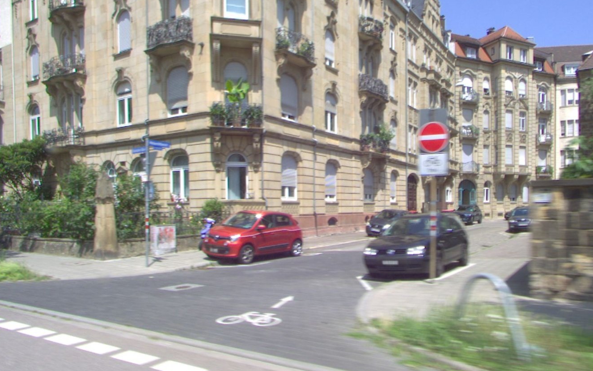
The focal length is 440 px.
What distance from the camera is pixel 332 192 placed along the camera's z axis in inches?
1004

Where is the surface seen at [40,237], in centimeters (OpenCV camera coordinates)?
(-918, 182, 1633)

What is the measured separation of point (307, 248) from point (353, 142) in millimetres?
11076

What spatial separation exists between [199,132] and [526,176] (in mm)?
42056

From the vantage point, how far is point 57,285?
9903mm

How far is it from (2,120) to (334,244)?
84.2 feet

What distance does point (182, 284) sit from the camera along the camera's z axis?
32.2 feet

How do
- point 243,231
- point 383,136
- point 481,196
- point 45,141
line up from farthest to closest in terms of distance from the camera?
point 481,196 → point 383,136 → point 45,141 → point 243,231

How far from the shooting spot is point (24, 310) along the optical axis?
7425 millimetres

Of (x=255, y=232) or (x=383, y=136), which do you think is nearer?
(x=255, y=232)

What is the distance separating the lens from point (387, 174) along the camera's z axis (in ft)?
102

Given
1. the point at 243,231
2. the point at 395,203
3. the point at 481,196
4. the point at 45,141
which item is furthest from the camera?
the point at 481,196

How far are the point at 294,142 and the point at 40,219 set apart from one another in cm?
1105

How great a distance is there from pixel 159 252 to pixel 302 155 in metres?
9.50

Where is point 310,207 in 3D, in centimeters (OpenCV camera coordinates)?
(77, 111, 2280)

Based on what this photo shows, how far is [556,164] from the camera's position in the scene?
170 ft

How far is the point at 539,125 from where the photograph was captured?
54.1 m

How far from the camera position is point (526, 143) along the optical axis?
48489mm

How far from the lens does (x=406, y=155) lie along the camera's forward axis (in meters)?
34.3

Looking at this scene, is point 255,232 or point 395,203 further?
point 395,203

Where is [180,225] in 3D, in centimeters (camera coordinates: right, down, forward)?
(-429, 144, 1666)

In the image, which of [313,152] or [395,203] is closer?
[313,152]

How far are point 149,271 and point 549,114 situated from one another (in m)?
53.6
